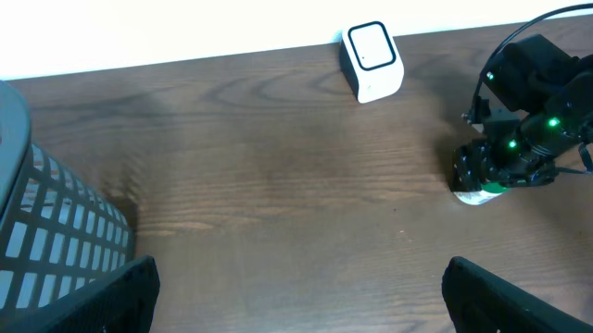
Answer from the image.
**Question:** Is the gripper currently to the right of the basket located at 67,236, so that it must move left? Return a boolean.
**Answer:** True

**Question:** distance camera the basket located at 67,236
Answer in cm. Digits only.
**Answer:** 28.8

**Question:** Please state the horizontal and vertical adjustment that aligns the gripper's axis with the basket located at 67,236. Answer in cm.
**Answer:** left: 22.3, down: 11.5

